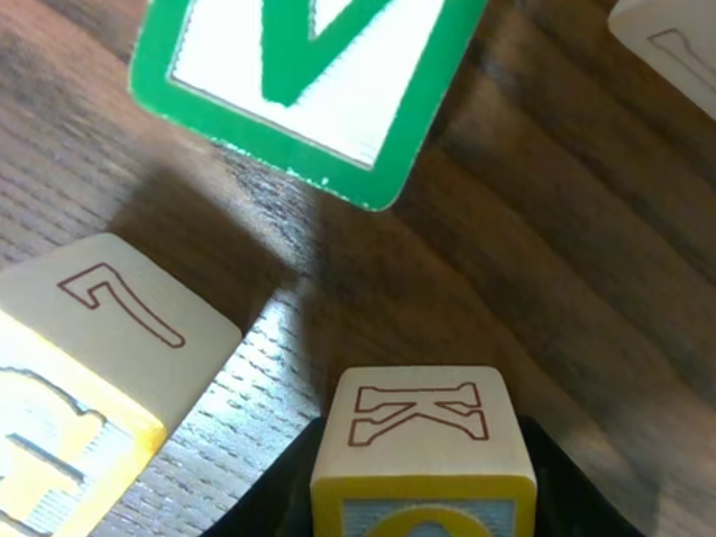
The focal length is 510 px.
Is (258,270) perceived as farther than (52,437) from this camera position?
Yes

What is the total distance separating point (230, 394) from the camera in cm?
9.8

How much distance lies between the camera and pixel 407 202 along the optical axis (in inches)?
3.33

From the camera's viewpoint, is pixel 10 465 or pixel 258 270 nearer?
pixel 10 465

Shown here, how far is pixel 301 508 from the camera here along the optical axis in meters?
0.07

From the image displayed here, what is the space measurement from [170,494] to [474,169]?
0.285 ft

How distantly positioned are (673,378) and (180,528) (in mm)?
103

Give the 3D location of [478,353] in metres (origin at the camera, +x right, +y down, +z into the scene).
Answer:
(0.022, 0.016, 0.091)

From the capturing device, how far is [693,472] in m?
0.09

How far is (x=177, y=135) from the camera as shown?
8.5 cm

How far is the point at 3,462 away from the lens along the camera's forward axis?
0.07m

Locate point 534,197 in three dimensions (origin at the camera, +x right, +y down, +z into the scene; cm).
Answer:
(3.0, -1.2, 8.2)

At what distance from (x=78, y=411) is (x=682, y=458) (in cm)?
10.4

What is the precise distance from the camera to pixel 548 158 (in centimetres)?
8.0

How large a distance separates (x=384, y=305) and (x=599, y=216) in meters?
0.04

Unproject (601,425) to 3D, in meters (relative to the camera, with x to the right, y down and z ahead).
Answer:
(0.047, 0.030, 0.093)

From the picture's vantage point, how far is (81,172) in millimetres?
89

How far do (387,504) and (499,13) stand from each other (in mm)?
74

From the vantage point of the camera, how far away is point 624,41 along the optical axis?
0.241 feet

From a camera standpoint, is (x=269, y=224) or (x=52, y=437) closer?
(x=52, y=437)

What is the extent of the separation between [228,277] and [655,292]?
7.6cm
